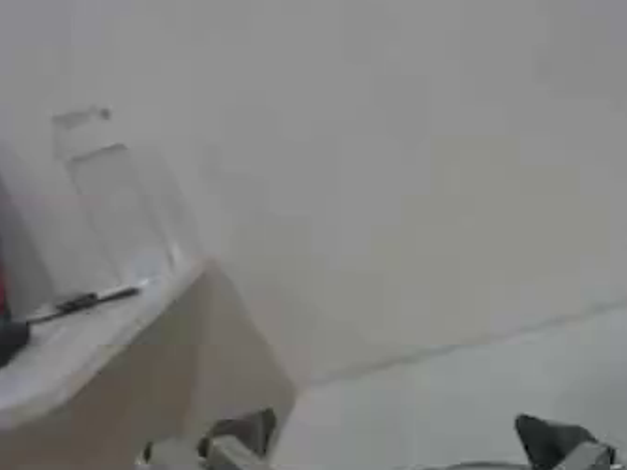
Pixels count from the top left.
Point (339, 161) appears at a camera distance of 0.744 m.
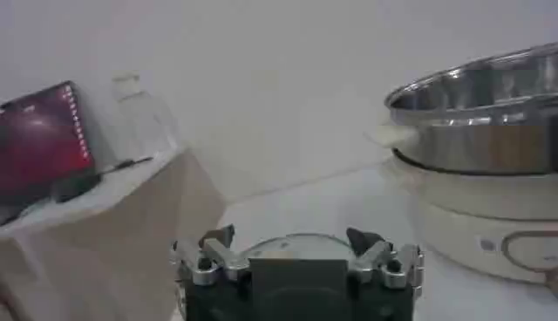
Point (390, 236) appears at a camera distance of 0.490 m.
